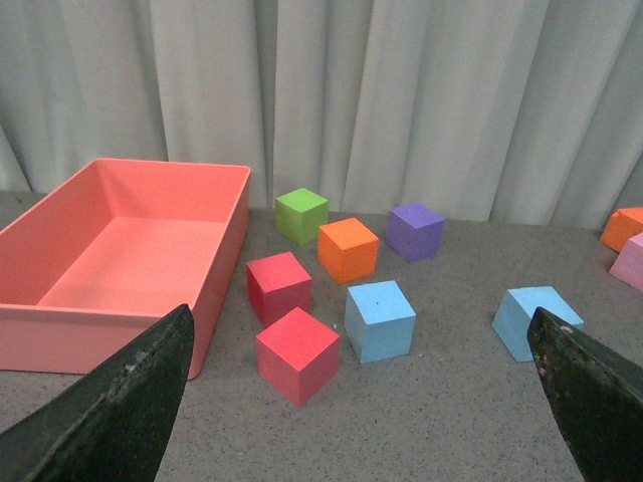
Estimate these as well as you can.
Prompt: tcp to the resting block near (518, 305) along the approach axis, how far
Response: About 27.6 centimetres

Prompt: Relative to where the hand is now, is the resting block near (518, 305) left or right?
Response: Right

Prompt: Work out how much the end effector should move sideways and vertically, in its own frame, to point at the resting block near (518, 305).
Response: Right: 21.3 centimetres and down: 21.5 centimetres

